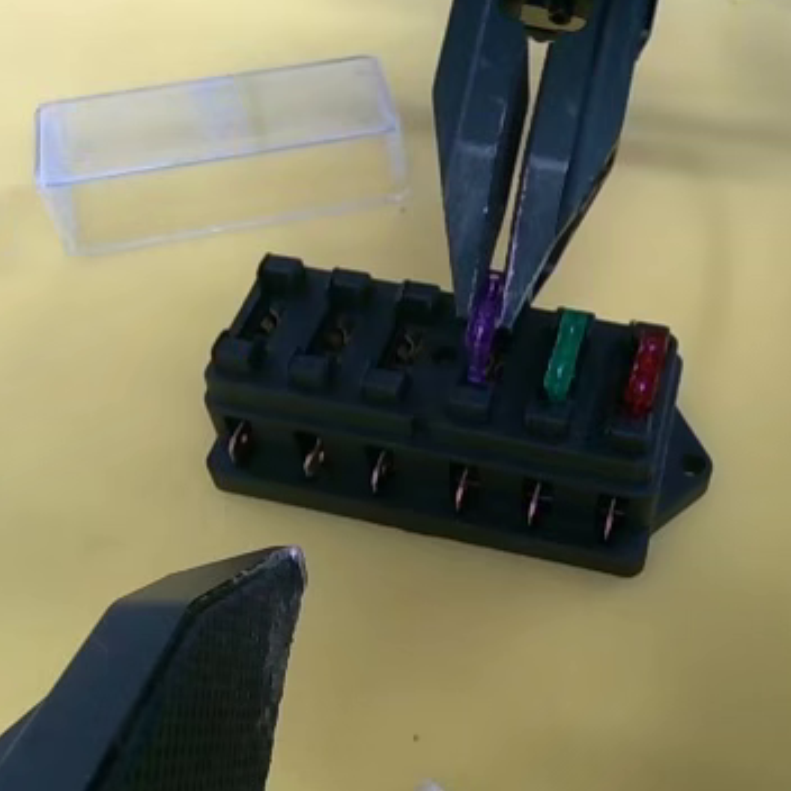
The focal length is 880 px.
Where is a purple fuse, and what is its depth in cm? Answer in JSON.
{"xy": [488, 306], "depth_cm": 17.4}
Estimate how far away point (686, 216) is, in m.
0.242
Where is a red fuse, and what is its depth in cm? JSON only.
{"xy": [648, 362], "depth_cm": 16.8}
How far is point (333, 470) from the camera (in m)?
0.187
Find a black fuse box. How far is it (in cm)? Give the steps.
Location: (344, 405)
Edges: (210, 365), (710, 465)
Span in the image = sqrt((710 - 210)^2 + (465 - 365)^2) = 510 px
Physical span ≈ 10.6 cm
Depth = focal length * physical span / span in the image = 880 * 10.6 / 510 = 18.3 cm
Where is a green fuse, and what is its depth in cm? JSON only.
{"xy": [574, 322], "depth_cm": 17.2}
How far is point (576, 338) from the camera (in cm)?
17.1
